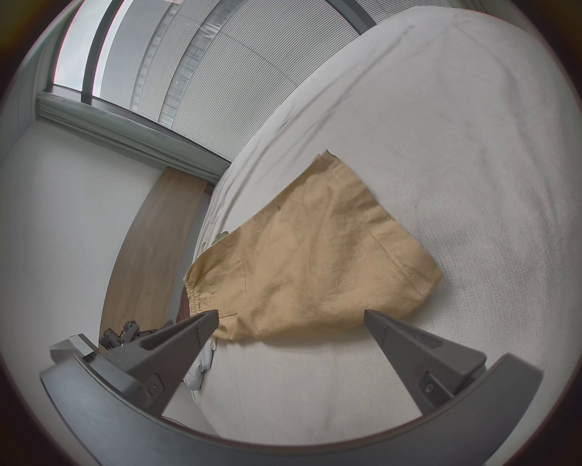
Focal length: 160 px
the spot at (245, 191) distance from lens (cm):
52.8
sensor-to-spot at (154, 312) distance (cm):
66.1
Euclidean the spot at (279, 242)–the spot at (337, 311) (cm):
14.2
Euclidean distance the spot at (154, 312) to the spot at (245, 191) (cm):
87.1
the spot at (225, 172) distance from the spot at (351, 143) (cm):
119.1
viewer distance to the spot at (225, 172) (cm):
116.8
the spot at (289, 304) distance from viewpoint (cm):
16.9
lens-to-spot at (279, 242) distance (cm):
24.6
